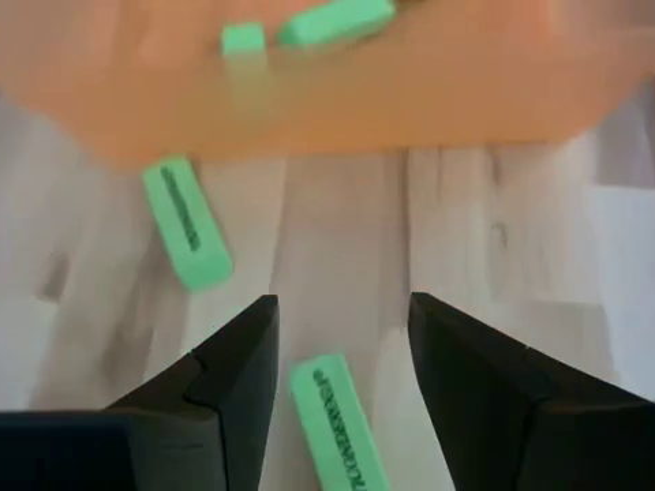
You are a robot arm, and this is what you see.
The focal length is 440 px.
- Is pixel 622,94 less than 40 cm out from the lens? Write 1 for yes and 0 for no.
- 1
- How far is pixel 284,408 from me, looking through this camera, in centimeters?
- Around 16.6 cm.
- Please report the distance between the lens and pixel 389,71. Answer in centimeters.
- Around 16.0 cm.
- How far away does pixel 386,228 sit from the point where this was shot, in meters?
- Around 0.195 m.
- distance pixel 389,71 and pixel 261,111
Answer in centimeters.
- Around 5.2 cm.
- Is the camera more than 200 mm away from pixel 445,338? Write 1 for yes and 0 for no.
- 0
